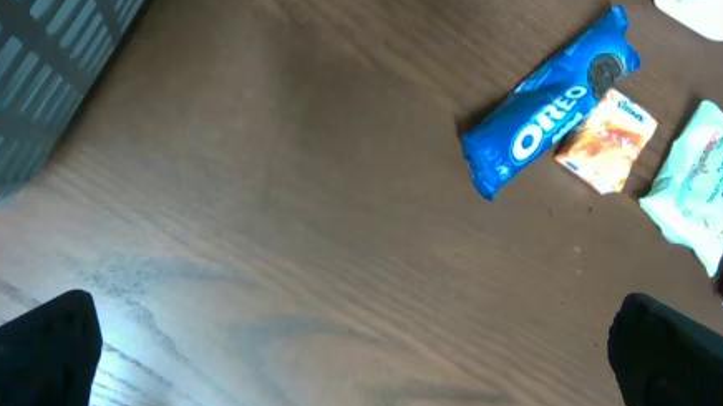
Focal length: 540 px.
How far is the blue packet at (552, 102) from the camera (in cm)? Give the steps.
Physical size ≈ 5.4 cm
Endpoints: (530, 76), (573, 126)
Apparent size = √((573 - 530)² + (126 - 76)²) = 66 px
Depth = focal length · physical size / apparent size = 540 · 5.4 / 66 = 44.2 cm
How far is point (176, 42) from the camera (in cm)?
38.8
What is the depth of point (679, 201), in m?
0.43
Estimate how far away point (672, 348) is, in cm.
7.8
